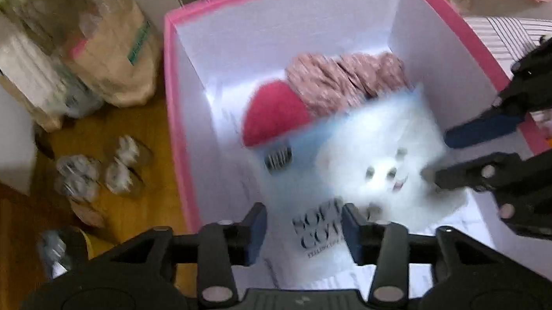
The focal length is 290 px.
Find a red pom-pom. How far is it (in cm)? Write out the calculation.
Pixel: (276, 111)
Edges: (243, 122), (299, 98)
Span in the image = √((299 - 243)² + (122 - 98)²) = 61 px
Real span ≈ 4.9 cm
Distance from the camera = focal length · real span / span in the image = 290 · 4.9 / 61 = 23.3 cm
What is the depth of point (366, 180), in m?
0.180
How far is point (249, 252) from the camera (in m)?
0.105
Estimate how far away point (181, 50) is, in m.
0.209
